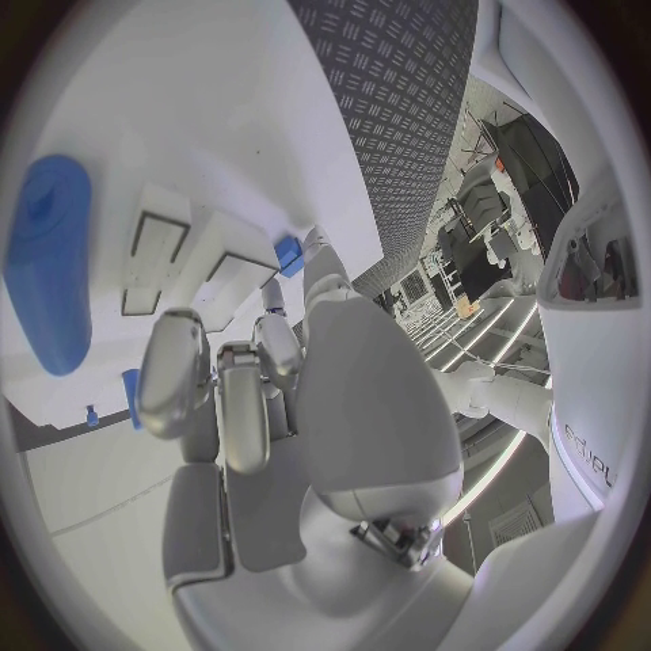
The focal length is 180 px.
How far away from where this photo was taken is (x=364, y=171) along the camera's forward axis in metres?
0.102

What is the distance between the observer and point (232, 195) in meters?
0.071

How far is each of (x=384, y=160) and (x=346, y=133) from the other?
0.044 metres

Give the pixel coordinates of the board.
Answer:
(176, 124)

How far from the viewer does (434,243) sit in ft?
7.415

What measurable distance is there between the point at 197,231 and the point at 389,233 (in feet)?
0.672

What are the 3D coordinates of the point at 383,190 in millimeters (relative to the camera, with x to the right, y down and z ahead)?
(51, -86, 126)

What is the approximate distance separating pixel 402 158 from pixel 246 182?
108 millimetres

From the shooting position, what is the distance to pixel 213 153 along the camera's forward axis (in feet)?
0.165

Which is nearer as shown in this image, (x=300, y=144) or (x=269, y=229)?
(x=300, y=144)

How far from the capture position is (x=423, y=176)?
0.130 meters

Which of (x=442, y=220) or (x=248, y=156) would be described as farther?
(x=442, y=220)

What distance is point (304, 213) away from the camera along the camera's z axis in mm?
107

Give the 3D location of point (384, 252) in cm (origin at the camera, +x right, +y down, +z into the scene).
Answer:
(9.9, -8.6, 25.7)

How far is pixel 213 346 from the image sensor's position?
7.84 inches

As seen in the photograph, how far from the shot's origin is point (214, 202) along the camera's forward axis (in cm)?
6.8

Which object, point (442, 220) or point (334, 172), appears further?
point (442, 220)

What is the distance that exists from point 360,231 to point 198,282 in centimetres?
13.7
